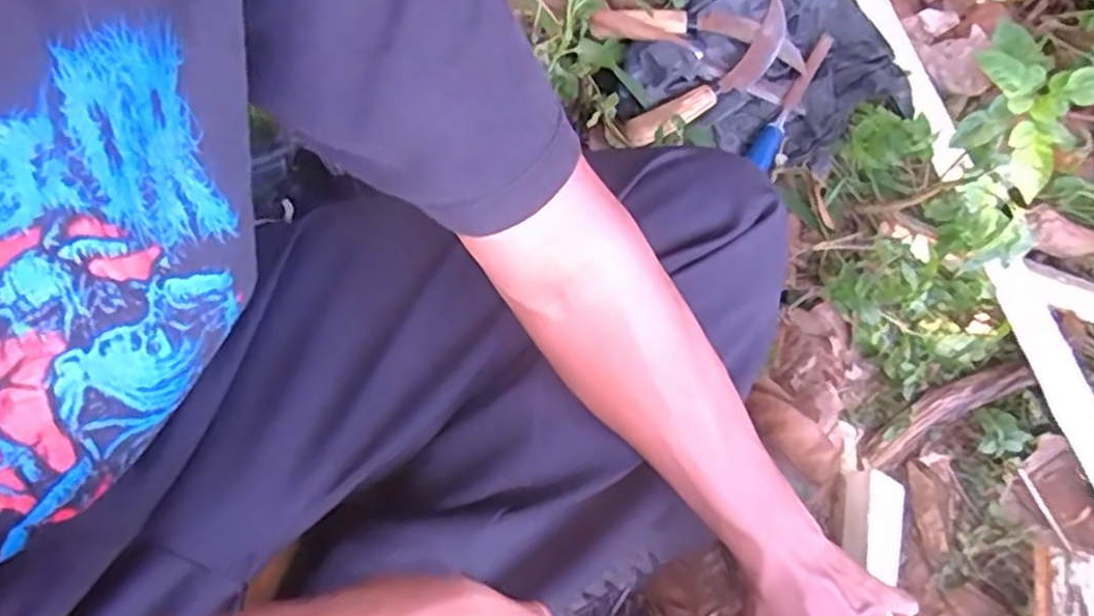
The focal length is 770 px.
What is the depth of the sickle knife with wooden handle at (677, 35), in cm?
72.7
